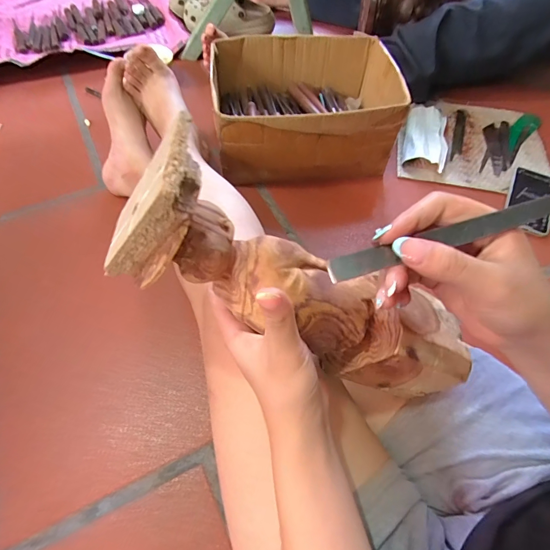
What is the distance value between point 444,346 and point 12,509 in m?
0.51

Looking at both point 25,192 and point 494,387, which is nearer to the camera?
point 494,387

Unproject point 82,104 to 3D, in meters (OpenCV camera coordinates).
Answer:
(-0.447, -0.396, 0.820)

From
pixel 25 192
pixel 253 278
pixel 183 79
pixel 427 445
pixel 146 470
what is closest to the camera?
pixel 253 278

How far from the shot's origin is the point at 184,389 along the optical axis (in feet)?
1.58

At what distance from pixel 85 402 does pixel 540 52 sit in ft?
3.75

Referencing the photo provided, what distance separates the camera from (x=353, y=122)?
579 mm

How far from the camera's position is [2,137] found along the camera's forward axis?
75.7cm

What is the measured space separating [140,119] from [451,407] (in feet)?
2.12

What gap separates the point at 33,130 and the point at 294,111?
574mm

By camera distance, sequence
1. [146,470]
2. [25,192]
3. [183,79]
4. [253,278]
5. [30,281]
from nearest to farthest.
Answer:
[253,278] < [146,470] < [30,281] < [25,192] < [183,79]

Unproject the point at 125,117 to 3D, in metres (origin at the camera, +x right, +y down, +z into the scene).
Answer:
(-0.259, -0.273, 0.612)

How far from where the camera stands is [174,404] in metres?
0.47

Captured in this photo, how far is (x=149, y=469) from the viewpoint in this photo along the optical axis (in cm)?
43.5

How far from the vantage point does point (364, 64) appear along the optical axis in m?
0.74

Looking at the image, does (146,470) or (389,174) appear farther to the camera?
(389,174)

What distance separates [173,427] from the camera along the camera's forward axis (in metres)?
0.46

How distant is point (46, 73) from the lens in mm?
888

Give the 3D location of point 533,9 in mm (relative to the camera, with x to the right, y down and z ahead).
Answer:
(554, -569, 759)

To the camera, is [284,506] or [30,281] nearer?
[284,506]

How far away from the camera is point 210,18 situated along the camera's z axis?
0.88 metres

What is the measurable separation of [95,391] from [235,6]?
956mm

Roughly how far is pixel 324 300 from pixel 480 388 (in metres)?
0.22
